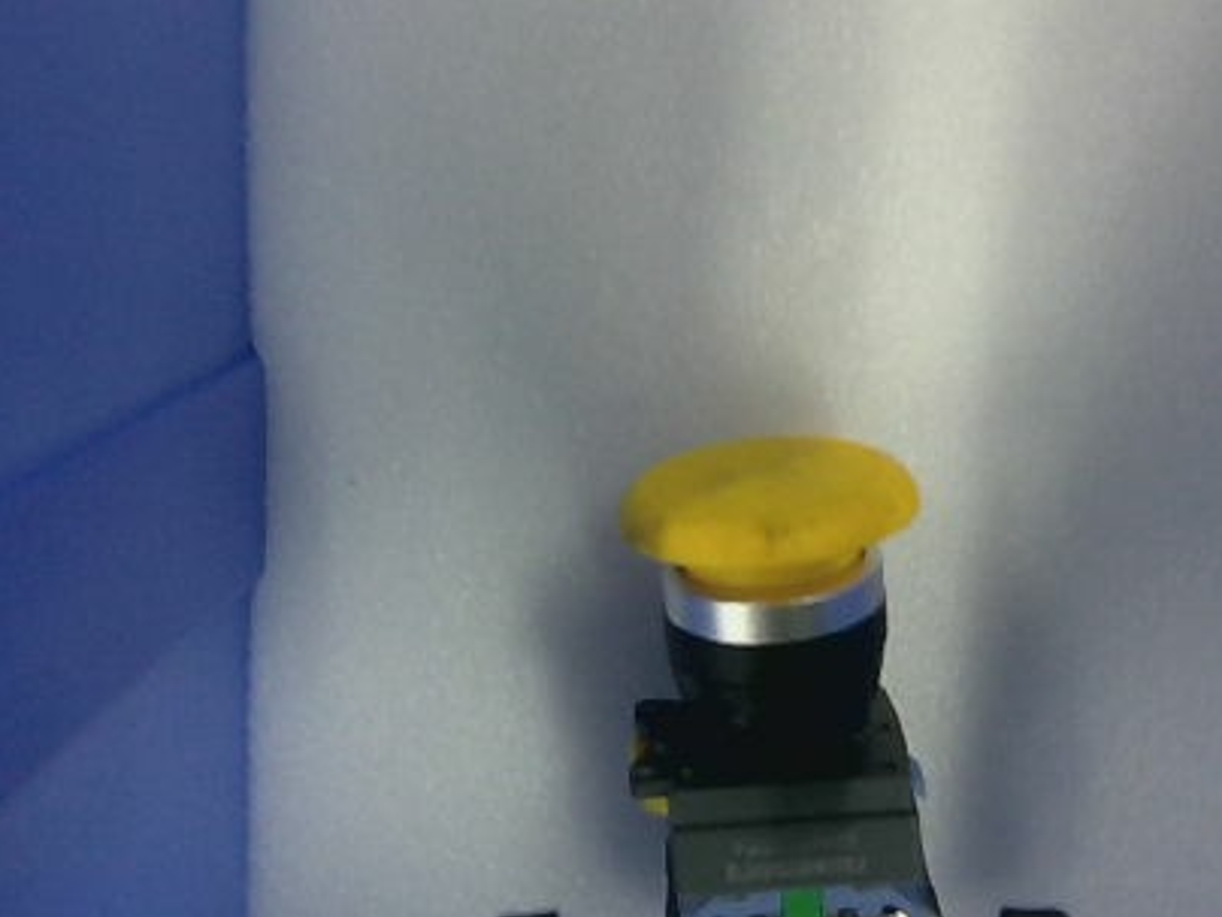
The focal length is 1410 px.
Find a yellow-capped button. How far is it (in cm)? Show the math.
Location: (772, 519)
Edges: (621, 517), (911, 517)
Size in the image = 911 - 621 = 290 px
Actual size ≈ 3.9 cm
Depth = focal length · actual size / size in the image = 1410 · 3.9 / 290 = 19.0 cm
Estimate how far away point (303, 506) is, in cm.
20.8
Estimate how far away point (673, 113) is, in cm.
19.1
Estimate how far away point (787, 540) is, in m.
0.173
